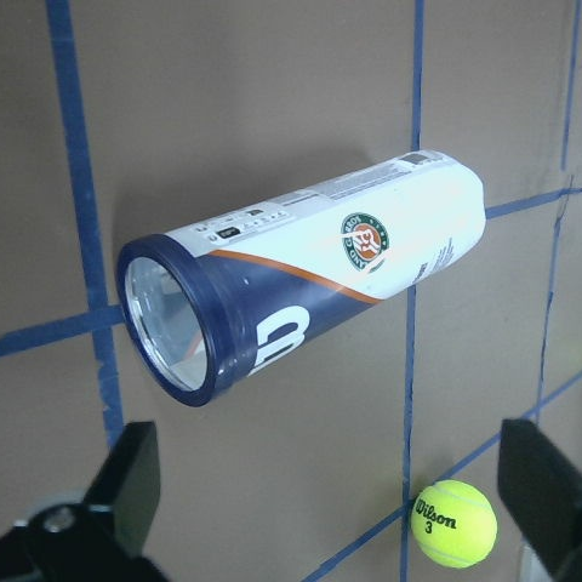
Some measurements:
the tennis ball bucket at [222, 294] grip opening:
6.6 cm
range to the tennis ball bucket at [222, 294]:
21.9 cm
